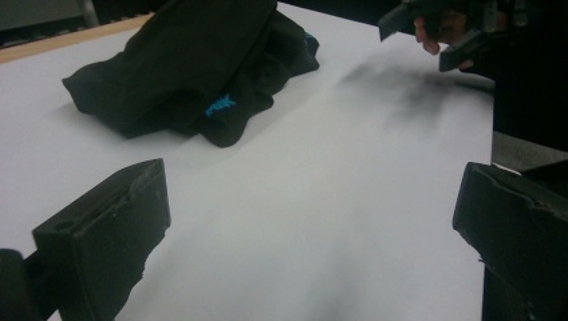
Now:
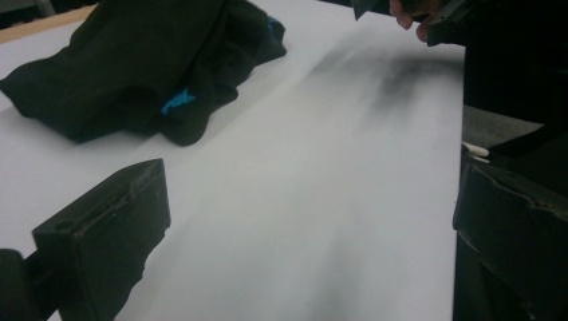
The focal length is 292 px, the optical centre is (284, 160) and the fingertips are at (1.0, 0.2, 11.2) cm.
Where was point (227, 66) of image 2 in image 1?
[264, 76]
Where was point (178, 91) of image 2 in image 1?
[221, 96]
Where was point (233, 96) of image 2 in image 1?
[269, 104]
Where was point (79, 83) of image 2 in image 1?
[134, 84]
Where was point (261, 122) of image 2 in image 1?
[295, 129]
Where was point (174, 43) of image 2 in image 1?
[222, 52]
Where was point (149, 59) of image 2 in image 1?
[198, 65]
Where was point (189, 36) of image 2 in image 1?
[236, 46]
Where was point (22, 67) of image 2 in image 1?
[84, 68]
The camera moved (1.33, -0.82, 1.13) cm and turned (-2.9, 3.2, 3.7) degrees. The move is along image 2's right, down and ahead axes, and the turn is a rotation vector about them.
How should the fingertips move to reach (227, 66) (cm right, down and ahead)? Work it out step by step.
Same point in image 1: (264, 76)
Lens distortion: small
Without the rotation = (264, 76) rotated by (2.9, -3.2, -3.7) degrees = (241, 61)
Shift in x = 241 - 227 = 14 px
Pixels from centre = 241 - 284 = -43 px
Depth = (focal length * move right - pixels from centre * move ahead) / shift = (292 * 1.33 - (-43) * 1.13) / 14 = (388.36 - (-48.59)) / 14 = 436.95 / 14 = 31.2 cm
Right of the camera ≈ -6.1 cm
Down from the camera ≈ -10.2 cm
From the fingertips = (right, down, depth) - fingertips = (-6.1, -10.2, 31.2) - (1.0, 0.2, 11.2) = (-7.1, -10.4, 20.0) cm
Would the fingertips close on that exact spot? no
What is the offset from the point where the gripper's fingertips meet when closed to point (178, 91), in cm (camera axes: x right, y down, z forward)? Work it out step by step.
Same point in image 1: (221, 96)
Lens distortion: small
Without the rotation = (221, 96) rotated by (2.9, -3.2, -3.7) degrees = (198, 84)
Shift in x = 198 - 178 = 20 px
Pixels from centre = 198 - 284 = -86 px
Depth = (focal length * move right - pixels from centre * move ahead) / shift = (292 * 1.33 - (-86) * 1.13) / 20 = (388.36 - (-97.18)) / 20 = 485.54 / 20 = 24.3 cm
Right of the camera = (x - centre x) * depth / focal length = (178 - 284) * 24.3 / 292 = -8.8 cm
Down from the camera = (y - centre y) * depth / focal length = (91 - 160) * 24.3 / 292 = -5.7 cm
From the fingertips = (right, down, depth) - fingertips = (-8.8, -5.7, 24.3) - (1.0, 0.2, 11.2) = (-9.8, -5.9, 13.1) cm
Would the fingertips close on that exact spot? no
